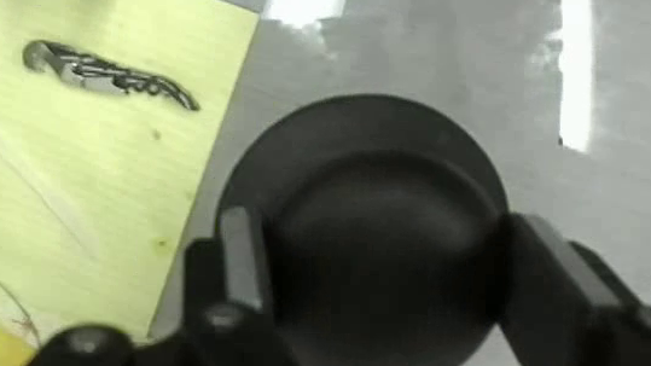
**Question:** Tell me the distance from the viewpoint to pixel (x=519, y=338). Measure in cm. Format: JSON
**Answer:** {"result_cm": 16.3}

**Question:** Nearer to camera: pixel (x=231, y=289), or pixel (x=461, y=309)? Format: JSON
**Answer:** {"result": "pixel (x=231, y=289)"}

**Question:** Please tell me the depth of pixel (x=547, y=347) as seen from the camera. Measure in cm. Format: JSON
**Answer:** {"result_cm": 15.0}

